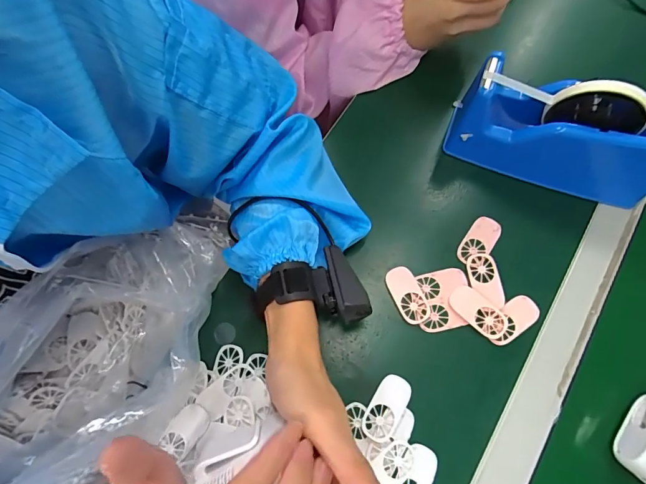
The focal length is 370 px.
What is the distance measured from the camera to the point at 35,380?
0.350 meters

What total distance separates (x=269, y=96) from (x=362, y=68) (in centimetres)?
14.6

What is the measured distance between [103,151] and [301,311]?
0.174 meters

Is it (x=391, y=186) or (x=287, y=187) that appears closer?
(x=287, y=187)

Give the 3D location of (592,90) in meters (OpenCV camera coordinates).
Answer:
(0.232, -0.131, 0.322)

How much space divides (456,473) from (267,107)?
0.365 m

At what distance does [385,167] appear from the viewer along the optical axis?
0.483m

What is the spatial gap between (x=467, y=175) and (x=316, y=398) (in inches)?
12.28

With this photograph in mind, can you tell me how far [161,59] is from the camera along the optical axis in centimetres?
22.8

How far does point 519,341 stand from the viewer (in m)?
0.357

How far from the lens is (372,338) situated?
0.365m

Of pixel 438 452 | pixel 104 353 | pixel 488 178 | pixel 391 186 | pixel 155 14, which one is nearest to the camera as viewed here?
pixel 155 14

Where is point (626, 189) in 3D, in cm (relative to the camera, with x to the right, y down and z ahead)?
(29.9, -5.2, 36.9)

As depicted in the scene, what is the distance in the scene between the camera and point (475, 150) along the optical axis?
0.402 m

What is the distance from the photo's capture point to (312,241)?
33.4 cm

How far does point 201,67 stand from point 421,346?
0.303 meters

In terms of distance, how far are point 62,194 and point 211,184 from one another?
0.141 m

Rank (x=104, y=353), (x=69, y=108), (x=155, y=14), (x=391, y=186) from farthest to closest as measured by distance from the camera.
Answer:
1. (x=391, y=186)
2. (x=104, y=353)
3. (x=155, y=14)
4. (x=69, y=108)

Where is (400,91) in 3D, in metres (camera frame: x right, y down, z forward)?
(0.099, -0.191, 0.474)

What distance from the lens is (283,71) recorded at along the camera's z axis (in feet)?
1.197

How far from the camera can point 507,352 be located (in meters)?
0.354

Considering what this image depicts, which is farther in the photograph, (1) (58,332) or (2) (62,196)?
(1) (58,332)
